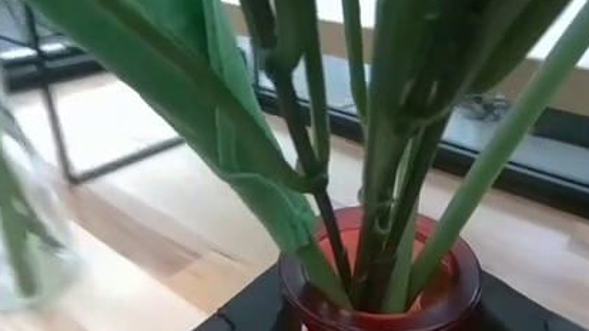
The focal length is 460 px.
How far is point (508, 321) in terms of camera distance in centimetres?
6.8

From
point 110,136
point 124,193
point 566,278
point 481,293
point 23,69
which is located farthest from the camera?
point 23,69

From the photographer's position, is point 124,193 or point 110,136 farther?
point 110,136

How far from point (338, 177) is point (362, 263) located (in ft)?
0.931

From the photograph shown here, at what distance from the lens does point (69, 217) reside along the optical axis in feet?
1.037

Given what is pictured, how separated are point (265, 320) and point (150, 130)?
399 mm

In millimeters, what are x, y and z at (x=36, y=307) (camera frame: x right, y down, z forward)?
(-133, 74, 242)

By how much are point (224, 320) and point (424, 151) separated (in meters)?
0.040

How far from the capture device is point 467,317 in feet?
0.256

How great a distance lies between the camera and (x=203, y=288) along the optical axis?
25.4 cm

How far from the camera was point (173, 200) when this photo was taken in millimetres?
335

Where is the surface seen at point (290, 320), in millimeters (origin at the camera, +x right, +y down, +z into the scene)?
(-1, 27, 78)

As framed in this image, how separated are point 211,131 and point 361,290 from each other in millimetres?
40

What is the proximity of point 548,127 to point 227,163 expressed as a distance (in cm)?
272.1

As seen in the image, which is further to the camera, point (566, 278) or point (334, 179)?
point (334, 179)

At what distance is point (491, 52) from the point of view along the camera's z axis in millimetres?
56

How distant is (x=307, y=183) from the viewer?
7.5 cm

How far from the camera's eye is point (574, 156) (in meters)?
2.204

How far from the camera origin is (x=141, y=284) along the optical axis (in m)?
0.257

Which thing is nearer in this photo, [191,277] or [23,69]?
[191,277]

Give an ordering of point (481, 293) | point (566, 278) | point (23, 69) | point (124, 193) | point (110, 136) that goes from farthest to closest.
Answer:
point (23, 69) → point (110, 136) → point (124, 193) → point (566, 278) → point (481, 293)

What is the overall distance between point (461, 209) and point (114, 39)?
66 mm

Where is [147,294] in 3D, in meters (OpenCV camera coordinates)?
(-0.079, 0.070, 0.250)
